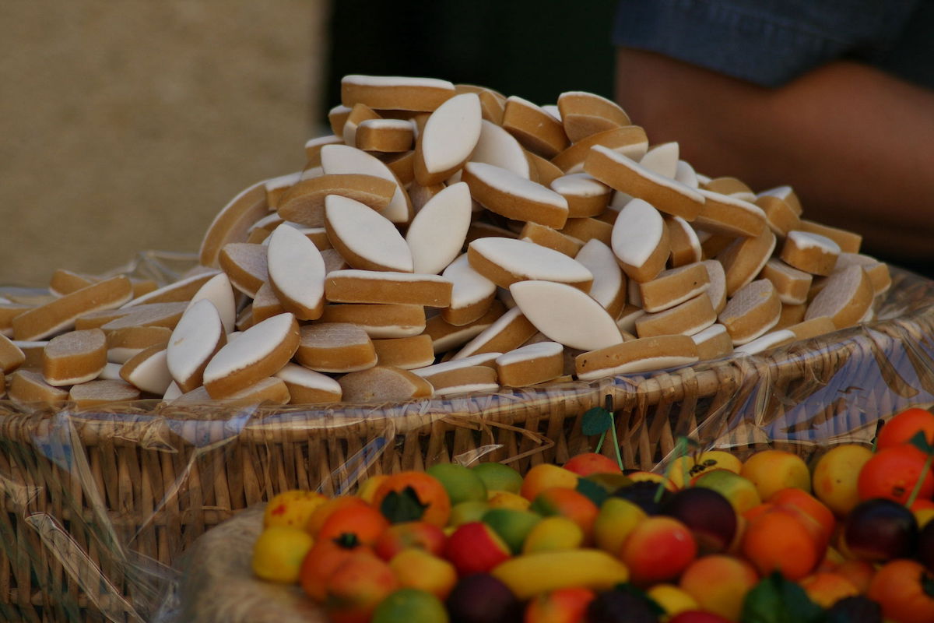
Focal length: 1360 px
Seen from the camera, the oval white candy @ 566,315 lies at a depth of 0.51 m.
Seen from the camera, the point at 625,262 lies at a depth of 0.52 m.
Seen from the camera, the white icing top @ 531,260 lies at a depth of 0.52 m.
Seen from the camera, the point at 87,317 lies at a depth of 0.56 m.
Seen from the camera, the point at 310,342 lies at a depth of 0.50 m.
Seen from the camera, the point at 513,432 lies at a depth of 0.47 m.
